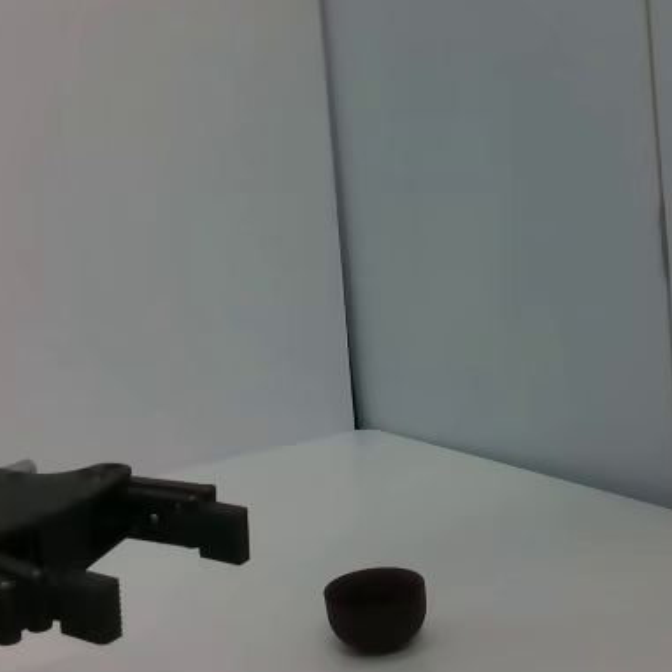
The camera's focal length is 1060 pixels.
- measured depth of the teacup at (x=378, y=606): 0.513 m
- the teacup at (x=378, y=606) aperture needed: 0.048 m
